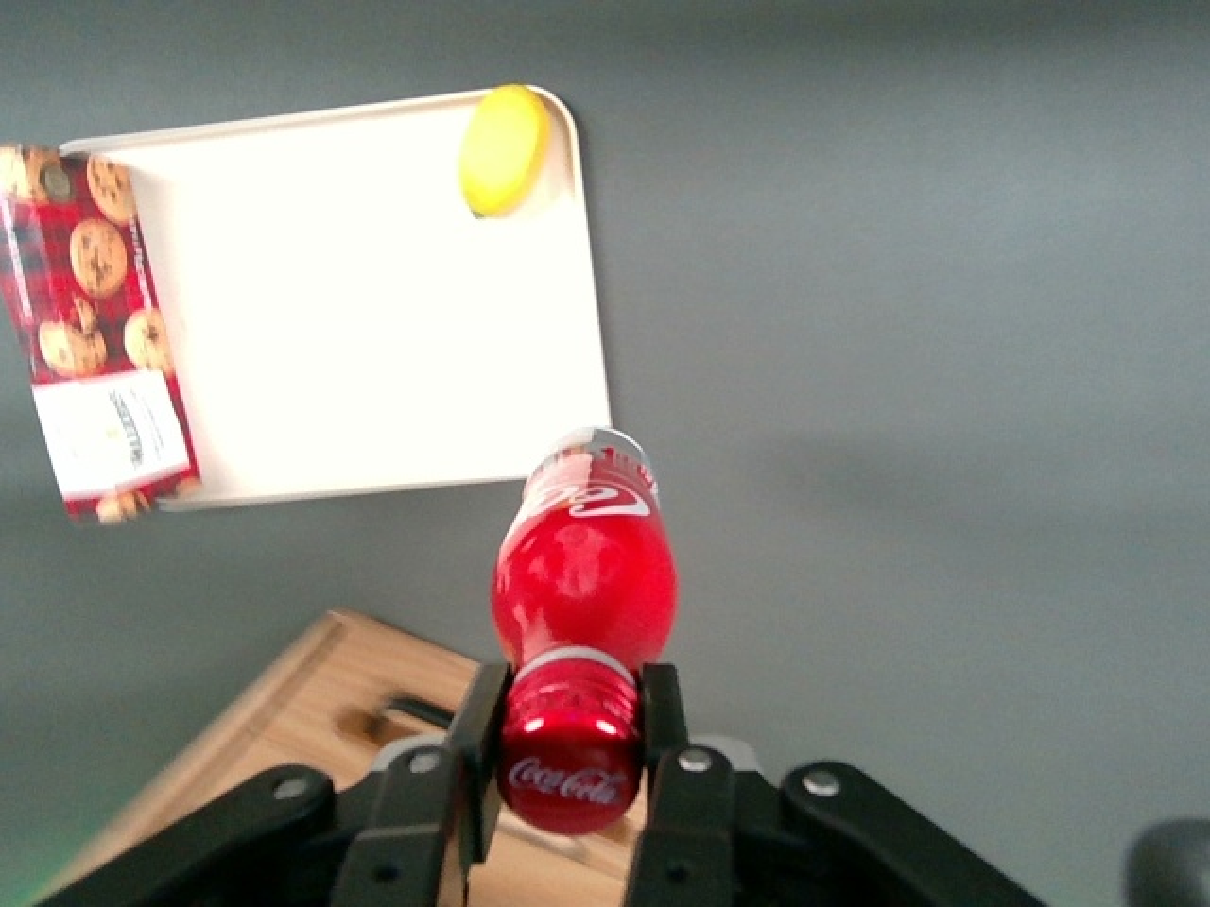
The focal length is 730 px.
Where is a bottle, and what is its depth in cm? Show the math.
Position in the image: (587, 571)
Edges: (498, 631), (670, 631)
Size in the image = 670 - 498 = 172 px
True size ≈ 4.3 cm
Distance = focal length · true size / size in the image = 730 · 4.3 / 172 = 18.2 cm
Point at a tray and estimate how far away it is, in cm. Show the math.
Position in the image: (375, 339)
Edges: (166, 325), (592, 273)
Size in the image = √((592 - 166)² + (325 - 273)²) = 429 px
True size ≈ 30.4 cm
Distance = focal length · true size / size in the image = 730 · 30.4 / 429 = 51.7 cm
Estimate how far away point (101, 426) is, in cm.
46.6
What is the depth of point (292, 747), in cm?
45.2
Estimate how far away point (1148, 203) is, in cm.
46.8
